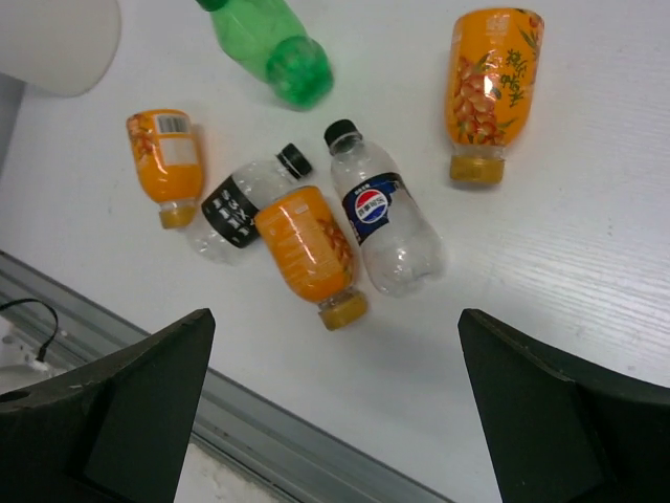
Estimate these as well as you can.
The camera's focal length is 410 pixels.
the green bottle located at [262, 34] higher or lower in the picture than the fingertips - Higher.
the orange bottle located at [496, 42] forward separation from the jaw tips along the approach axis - 20.7 cm.
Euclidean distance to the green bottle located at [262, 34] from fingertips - 26.1 cm.
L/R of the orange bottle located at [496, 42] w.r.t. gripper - Right.
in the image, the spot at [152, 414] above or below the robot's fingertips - Below.
